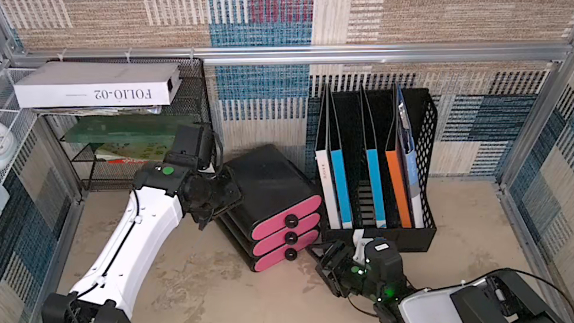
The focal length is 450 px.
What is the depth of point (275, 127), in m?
1.139
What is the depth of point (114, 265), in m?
0.529
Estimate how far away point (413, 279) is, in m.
1.035
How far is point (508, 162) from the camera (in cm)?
121.0
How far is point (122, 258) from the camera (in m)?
0.535
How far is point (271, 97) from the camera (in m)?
1.069
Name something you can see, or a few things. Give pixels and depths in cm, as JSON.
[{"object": "black drawer cabinet", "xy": [271, 206], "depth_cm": 94.6}, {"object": "pink top drawer", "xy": [287, 219], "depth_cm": 94.7}, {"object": "white binder", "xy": [326, 174], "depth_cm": 90.4}]
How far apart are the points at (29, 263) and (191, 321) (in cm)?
41.1
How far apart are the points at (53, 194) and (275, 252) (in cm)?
61.5
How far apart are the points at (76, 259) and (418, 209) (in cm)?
81.1
